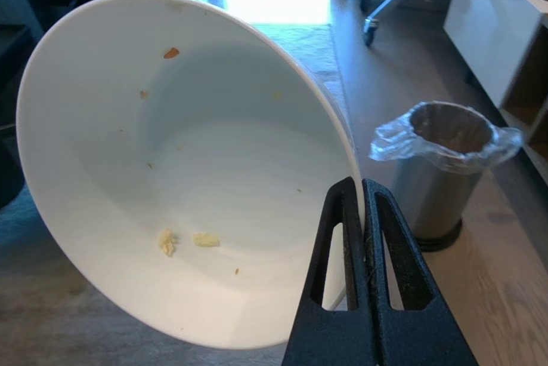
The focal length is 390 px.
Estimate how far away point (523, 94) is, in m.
1.183
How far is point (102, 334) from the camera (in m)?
0.780
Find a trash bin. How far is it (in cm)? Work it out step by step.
Position in the image: (429, 191)
Opposite edges: (379, 126), (471, 191)
Span in the image = √((471 - 379)² + (191 - 126)²) = 113 px
Actual span ≈ 24.7 cm
Depth = focal length × actual span / span in the image = 390 × 24.7 / 113 = 85.2 cm
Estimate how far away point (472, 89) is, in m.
1.534
